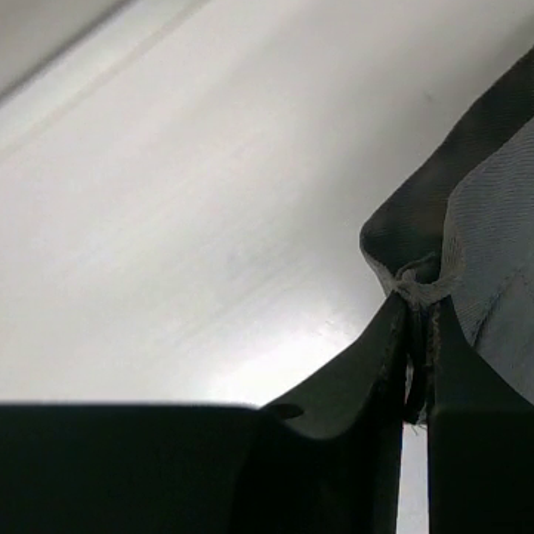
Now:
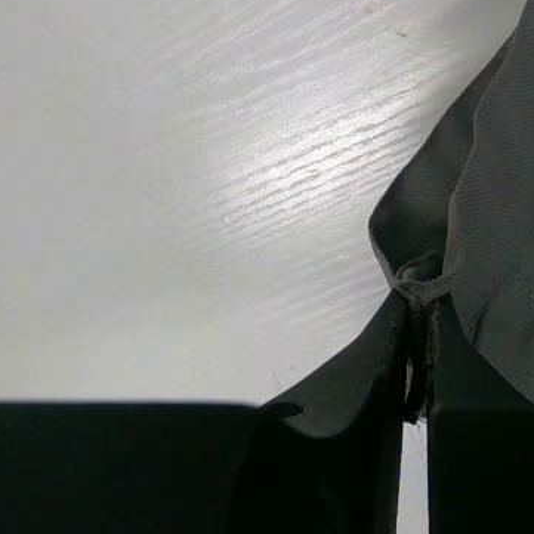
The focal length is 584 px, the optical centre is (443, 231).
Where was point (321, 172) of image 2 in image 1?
out of view
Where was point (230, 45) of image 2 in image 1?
out of view
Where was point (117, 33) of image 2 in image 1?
out of view
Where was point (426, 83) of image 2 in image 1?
hidden
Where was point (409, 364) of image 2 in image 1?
on the gripper
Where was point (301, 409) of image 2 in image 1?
on the gripper
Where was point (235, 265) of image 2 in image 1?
out of view
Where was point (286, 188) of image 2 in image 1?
out of view
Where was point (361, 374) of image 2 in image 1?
on the gripper
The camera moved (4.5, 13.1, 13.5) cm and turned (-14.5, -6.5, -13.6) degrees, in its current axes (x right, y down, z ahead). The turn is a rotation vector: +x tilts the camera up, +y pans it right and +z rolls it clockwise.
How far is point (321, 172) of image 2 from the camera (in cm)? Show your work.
In image 1: out of view, so can't triangulate
Depth by eye ≈ 20.1 cm
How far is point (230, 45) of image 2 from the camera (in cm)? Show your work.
In image 1: out of view, so can't triangulate
Depth by eye ≈ 19.1 cm
